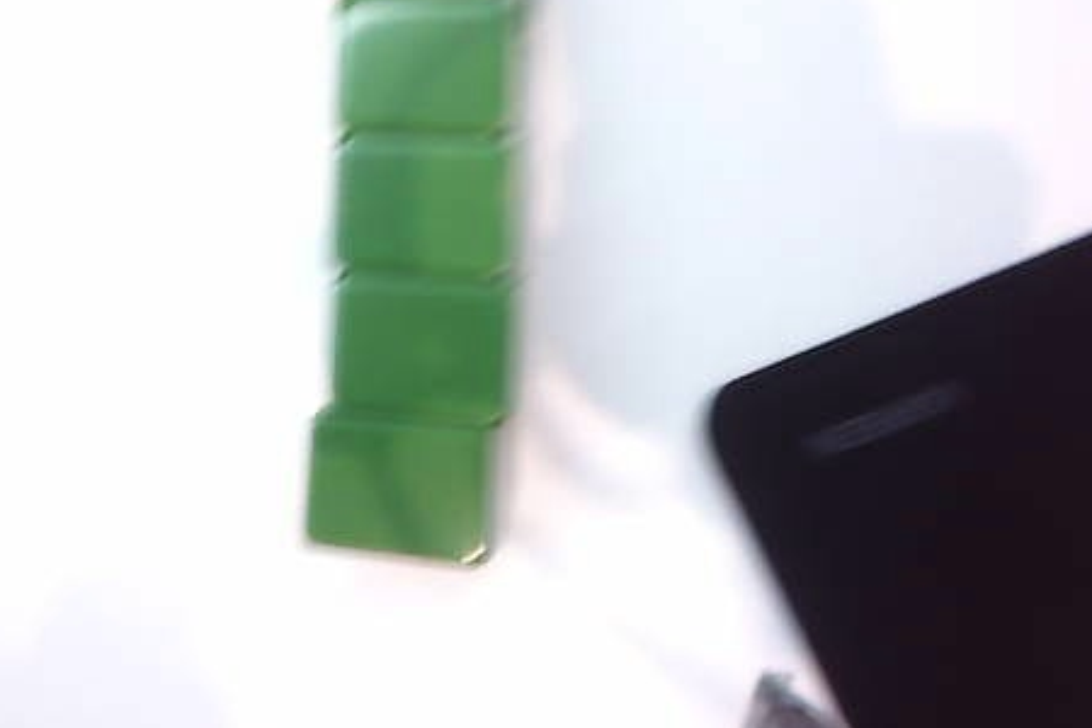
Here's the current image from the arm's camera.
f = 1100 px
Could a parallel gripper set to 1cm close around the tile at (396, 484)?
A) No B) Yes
A
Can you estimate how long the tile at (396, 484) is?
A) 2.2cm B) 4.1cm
B
